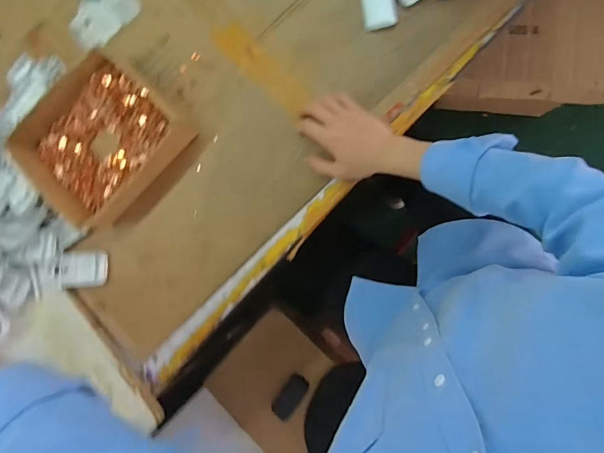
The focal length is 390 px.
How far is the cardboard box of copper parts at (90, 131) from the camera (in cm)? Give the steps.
Opposite edges: (151, 86), (45, 201)
Actual span ≈ 23.8 cm
Apparent span = √((151 - 45)² + (201 - 86)²) = 156 px
Depth = focal length · actual span / apparent span = 390 · 23.8 / 156 = 59.5 cm
